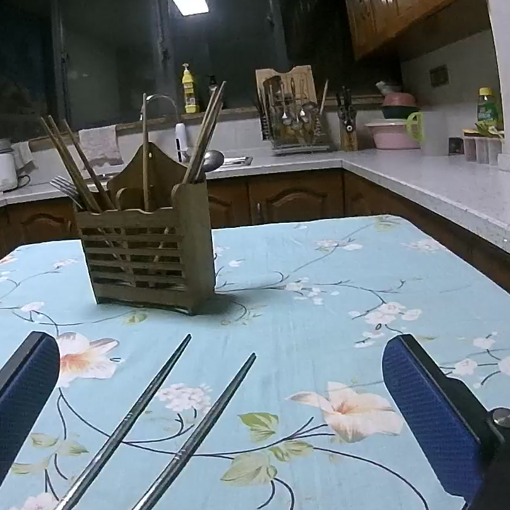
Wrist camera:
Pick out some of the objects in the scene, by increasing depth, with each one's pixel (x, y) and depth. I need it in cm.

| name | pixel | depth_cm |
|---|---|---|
| wooden utensil holder | [164, 257] | 40.8 |
| yellow bottle | [191, 106] | 191.8 |

